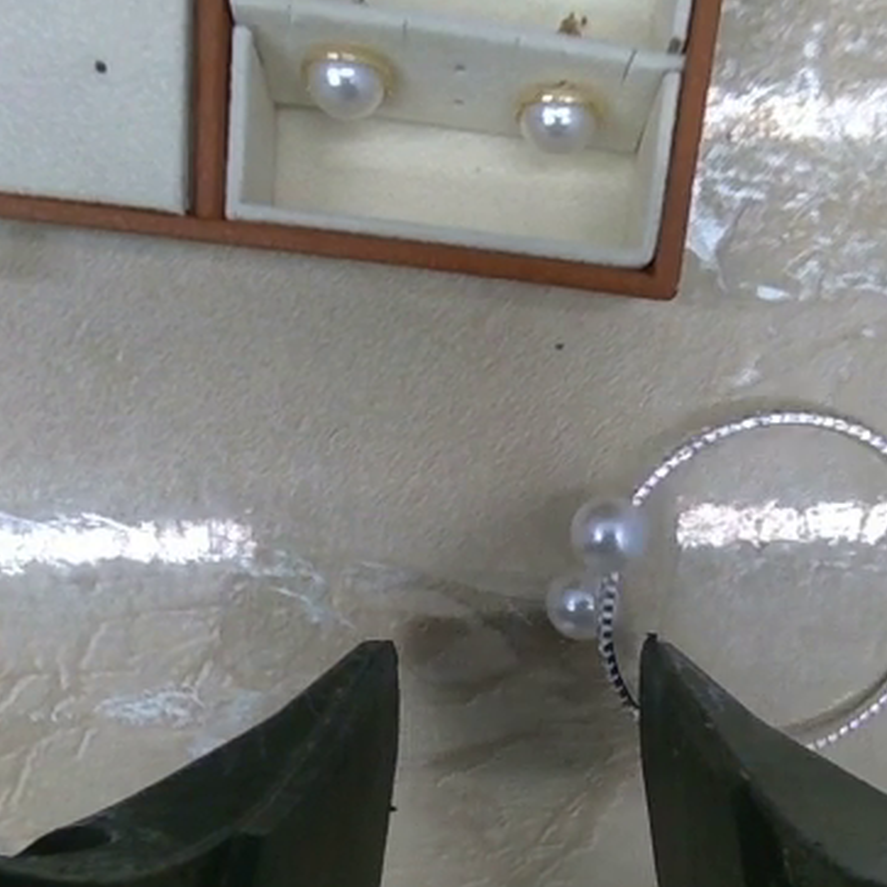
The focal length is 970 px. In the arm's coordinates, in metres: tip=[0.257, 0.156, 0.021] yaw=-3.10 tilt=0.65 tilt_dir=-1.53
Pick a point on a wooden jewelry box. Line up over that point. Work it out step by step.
Wooden jewelry box: pixel (482, 111)
Where the gripper would land: (517, 639)
Offset right in the picture ≈ -0.004 m
Offset up in the picture ≈ 0.080 m
Picture right, in the arm's axes = (cos(yaw), sin(yaw)) = (cos(-3.10), sin(-3.10)) = (-0.999, -0.042)
Picture up, in the arm's axes = (-sin(yaw), cos(yaw)) = (0.042, -0.999)
Move = offset right · picture right + offset up · picture up = -0.004 · (-0.999, -0.042) + 0.080 · (0.042, -0.999) = (0.007, -0.080) m
Target = tip + move = (0.257, 0.156) + (0.007, -0.080) = (0.264, 0.076) m
Length of the move = √(0.007² + (-0.080)²) = 0.080 m
Lined up before the move (within 0.02 m)? 0.080 ≥ 0.02, so no
